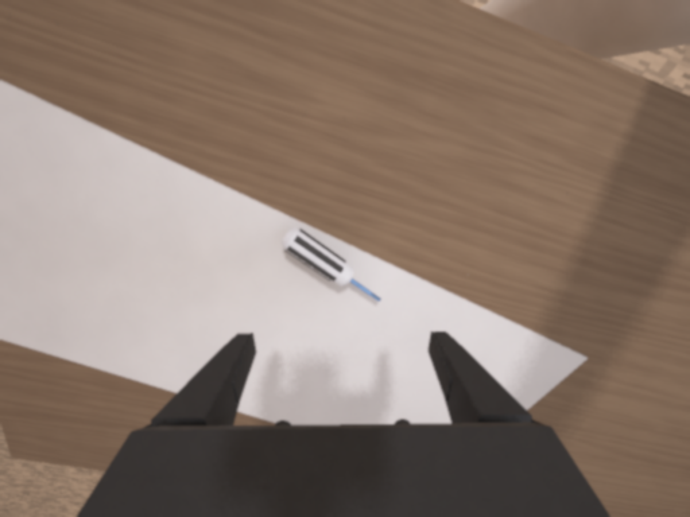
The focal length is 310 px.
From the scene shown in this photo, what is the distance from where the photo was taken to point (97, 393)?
0.289 meters

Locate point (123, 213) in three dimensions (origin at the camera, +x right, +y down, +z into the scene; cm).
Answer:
(-15.0, -3.1, 20.7)

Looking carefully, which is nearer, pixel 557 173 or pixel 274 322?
pixel 557 173

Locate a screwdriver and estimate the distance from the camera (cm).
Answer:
(321, 259), 20.6 cm

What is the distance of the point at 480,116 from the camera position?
186mm

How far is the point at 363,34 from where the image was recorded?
16.6cm

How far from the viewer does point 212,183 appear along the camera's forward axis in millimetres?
199

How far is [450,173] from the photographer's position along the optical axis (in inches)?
7.92

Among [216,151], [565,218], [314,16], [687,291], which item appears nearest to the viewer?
[314,16]

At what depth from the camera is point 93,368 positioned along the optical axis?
0.274m

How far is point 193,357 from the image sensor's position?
0.877 feet

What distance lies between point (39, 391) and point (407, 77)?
0.410 meters

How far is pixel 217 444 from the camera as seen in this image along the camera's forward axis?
0.251 feet

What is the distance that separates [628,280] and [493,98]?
0.187 m

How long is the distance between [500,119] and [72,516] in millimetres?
2555

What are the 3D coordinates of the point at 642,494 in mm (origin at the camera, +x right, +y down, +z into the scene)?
(379, 302, 389)

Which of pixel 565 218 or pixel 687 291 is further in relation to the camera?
pixel 687 291

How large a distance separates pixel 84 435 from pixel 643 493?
664mm
